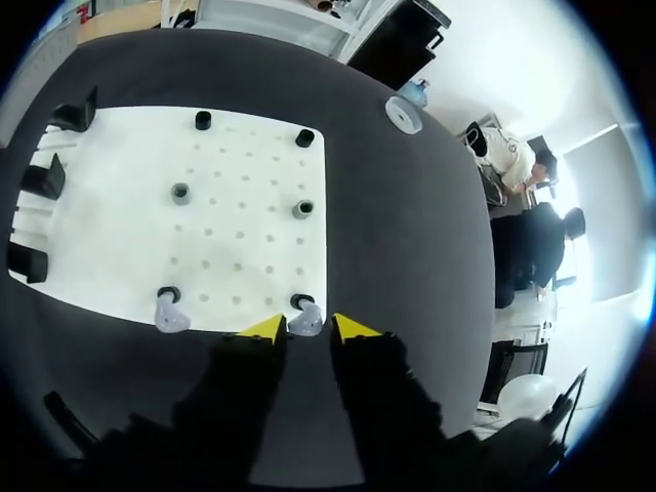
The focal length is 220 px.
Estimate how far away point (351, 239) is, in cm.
17.1
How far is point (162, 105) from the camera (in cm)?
12.4
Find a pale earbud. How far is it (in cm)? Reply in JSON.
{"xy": [304, 323], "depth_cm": 10.1}
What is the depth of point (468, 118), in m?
1.504
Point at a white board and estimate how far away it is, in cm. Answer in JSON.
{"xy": [247, 247], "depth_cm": 13.0}
